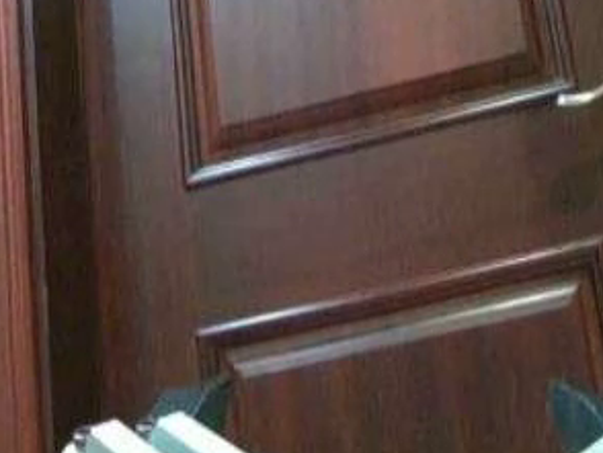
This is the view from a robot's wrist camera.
* **depth at the spot at column 400, row 5:** 73.8 centimetres.
* **lens-to-spot at column 468, row 415 distance:** 67.4 centimetres.
* **less depth (the spot at column 117, row 318 vs the spot at column 3, row 400):** The spot at column 3, row 400.
* **the spot at column 290, row 72 distance from lens:** 75.3 centimetres.
* **camera-to-spot at column 304, row 376 distance:** 71.0 centimetres.
* **the spot at column 579, row 308 z-depth:** 66.3 centimetres.
* **est. distance the spot at column 3, row 400 to the spot at column 304, row 376:** 28.7 centimetres.
